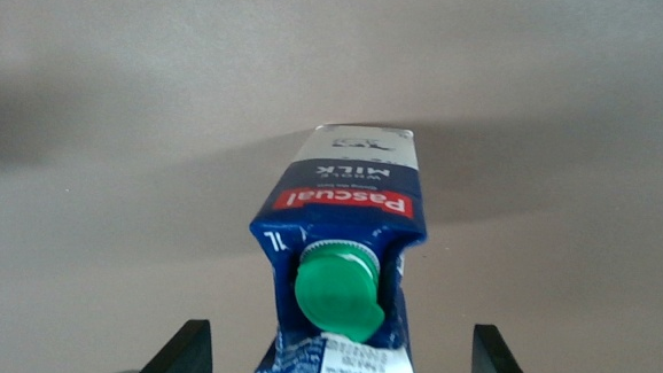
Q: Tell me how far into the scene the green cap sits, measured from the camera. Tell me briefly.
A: The camera is separated from the green cap by 15.3 cm.
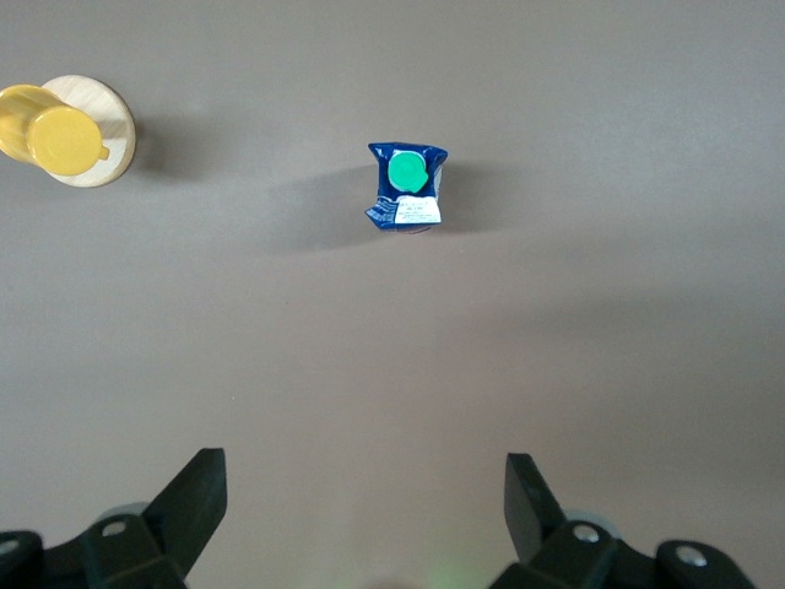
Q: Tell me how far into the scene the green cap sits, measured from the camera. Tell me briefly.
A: The camera is separated from the green cap by 39.1 cm.
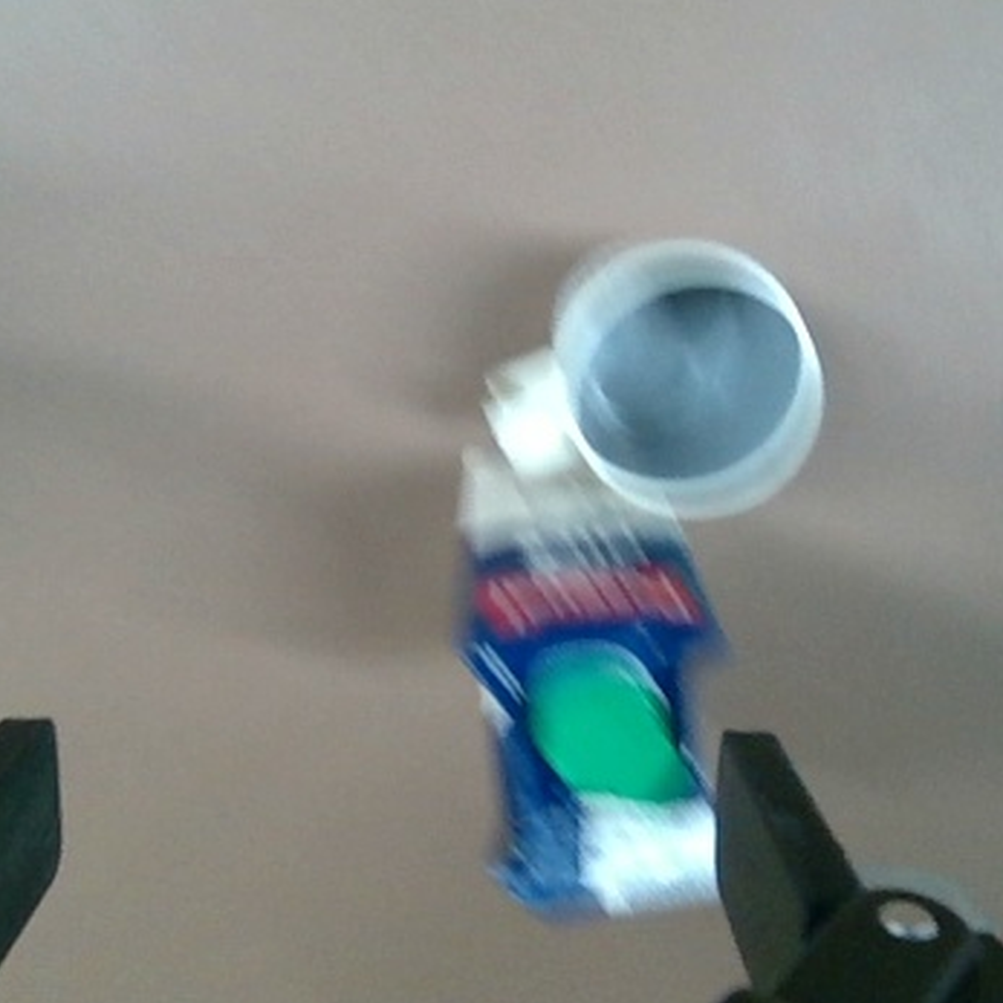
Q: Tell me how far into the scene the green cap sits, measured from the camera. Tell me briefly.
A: The camera is separated from the green cap by 28.8 cm.
